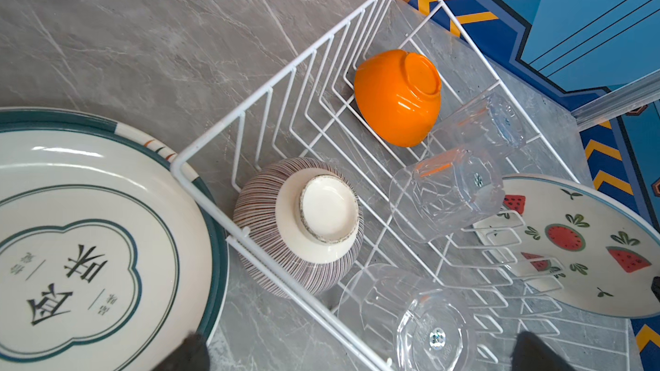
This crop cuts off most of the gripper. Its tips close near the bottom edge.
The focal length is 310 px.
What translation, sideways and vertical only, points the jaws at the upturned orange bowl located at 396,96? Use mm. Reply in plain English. For a straight-on approach to the upturned orange bowl located at 396,96, shift the end effector 40 millimetres right and 6 millimetres up.
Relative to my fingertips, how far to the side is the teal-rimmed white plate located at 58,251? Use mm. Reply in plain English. Lining my fingers up with the teal-rimmed white plate located at 58,251 takes a sideways move of 181 millimetres left.
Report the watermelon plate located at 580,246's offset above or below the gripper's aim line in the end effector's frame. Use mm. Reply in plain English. The up/down move of the end effector in its own frame that lines it up with the watermelon plate located at 580,246 is 129 millimetres down.
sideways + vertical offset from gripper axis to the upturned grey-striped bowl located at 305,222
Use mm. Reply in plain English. The sideways and vertical offset from the gripper's axis to the upturned grey-striped bowl located at 305,222 is 38 millimetres left and 37 millimetres down.
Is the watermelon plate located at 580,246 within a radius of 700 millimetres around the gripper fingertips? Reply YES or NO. YES
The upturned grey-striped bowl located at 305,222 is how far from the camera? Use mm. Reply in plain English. Relative to the camera, the upturned grey-striped bowl located at 305,222 sits at a depth of 215 millimetres.
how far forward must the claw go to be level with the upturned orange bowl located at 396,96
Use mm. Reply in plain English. Along where the gripper points, the separation between its tips and the upturned orange bowl located at 396,96 is 269 millimetres.
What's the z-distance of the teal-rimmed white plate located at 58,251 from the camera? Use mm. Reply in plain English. The camera sees the teal-rimmed white plate located at 58,251 at a depth of 188 millimetres.
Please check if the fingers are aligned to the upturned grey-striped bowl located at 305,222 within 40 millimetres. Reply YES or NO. NO
